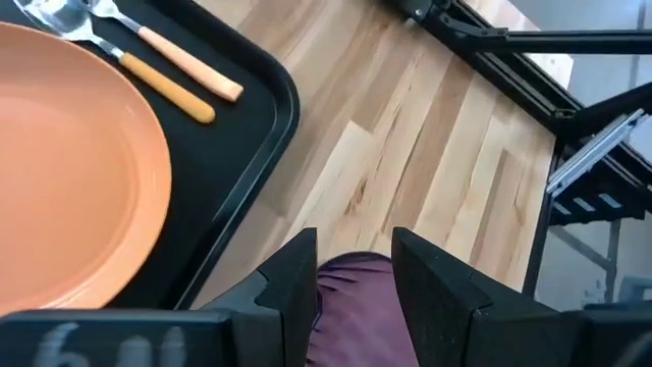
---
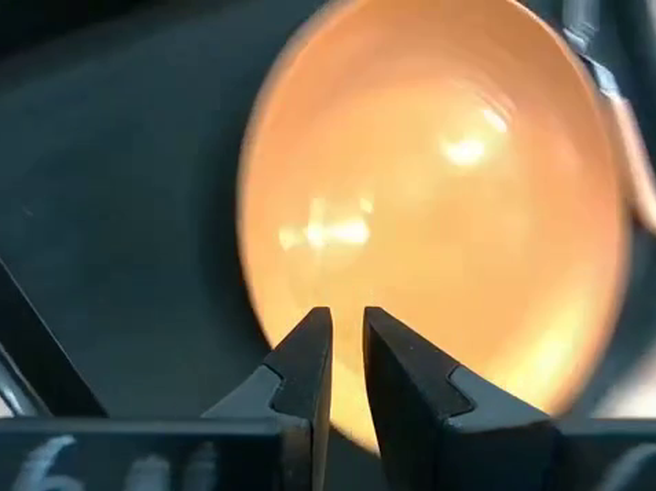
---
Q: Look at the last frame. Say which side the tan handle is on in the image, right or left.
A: right
